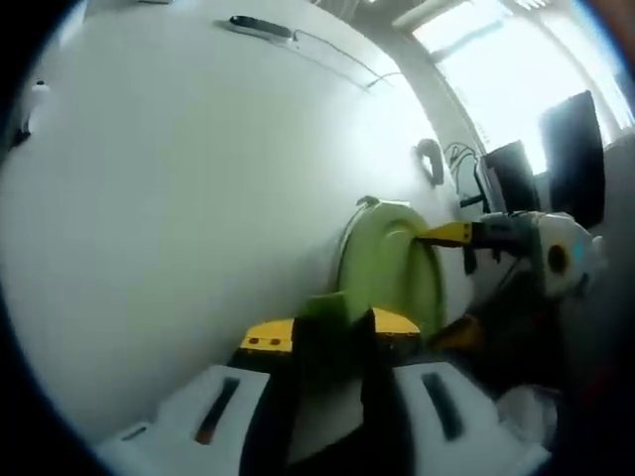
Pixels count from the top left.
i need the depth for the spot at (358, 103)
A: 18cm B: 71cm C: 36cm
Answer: C
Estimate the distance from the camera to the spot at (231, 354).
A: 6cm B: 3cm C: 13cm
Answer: C
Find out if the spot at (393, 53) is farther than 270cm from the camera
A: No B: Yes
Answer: A
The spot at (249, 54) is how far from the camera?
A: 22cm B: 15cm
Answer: A
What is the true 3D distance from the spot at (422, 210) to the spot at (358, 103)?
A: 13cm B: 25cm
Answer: B
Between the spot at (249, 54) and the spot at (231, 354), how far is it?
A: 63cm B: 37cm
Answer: B
